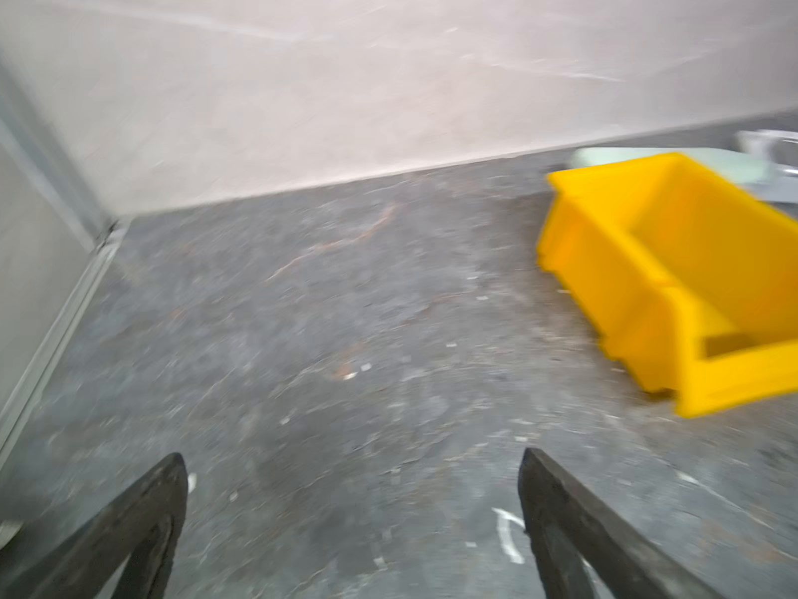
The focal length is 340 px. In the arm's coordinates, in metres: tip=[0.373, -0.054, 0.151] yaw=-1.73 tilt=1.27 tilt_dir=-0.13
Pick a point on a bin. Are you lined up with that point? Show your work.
Bin: pixel (699, 279)
Going straight down, the gripper lands at: (379, 572)
Error right in the picture ≈ 0.294 m
Error up in the picture ≈ 0.178 m
Picture right, in the arm's axes = (cos(yaw), sin(yaw)) = (cos(-1.73), sin(-1.73)) = (-0.159, -0.987)
Picture up, in the arm's axes = (-sin(yaw), cos(yaw)) = (0.987, -0.159)
Move = error right · picture right + error up · picture up = 0.294 · (-0.159, -0.987) + 0.178 · (0.987, -0.159) = (0.129, -0.318) m
New position = tip + move = (0.373, -0.054) + (0.129, -0.318) = (0.502, -0.372) m
Distance to move = √(0.129² + (-0.318)²) = 0.343 m
Lined up (within 0.02 m)? 0.343 ≥ 0.02, so no
